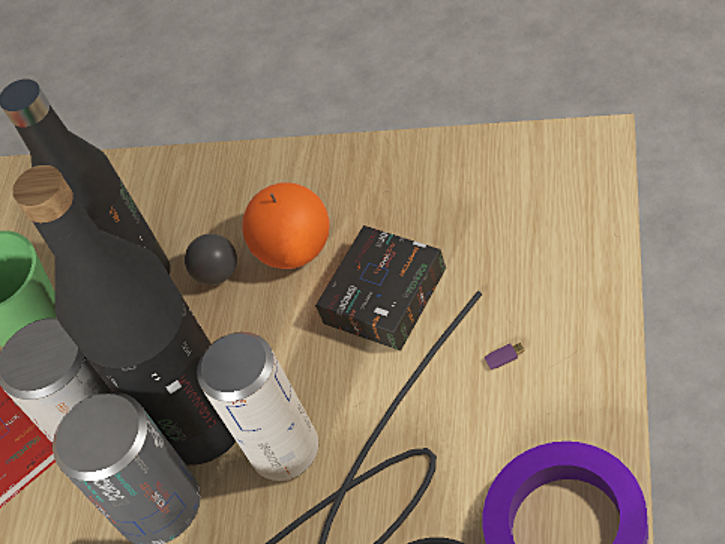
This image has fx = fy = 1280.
(1) Would you say point (39, 266) is behind point (452, 81), depth-wise, from the camera's view?
Solution: no
(2) The box at (382, 287) is how far from the camera?
Solution: I'd estimate 100.4 centimeters.
(3) Point (221, 136) or point (8, 295): which one is nearer the camera?
Solution: Point (8, 295) is closer.
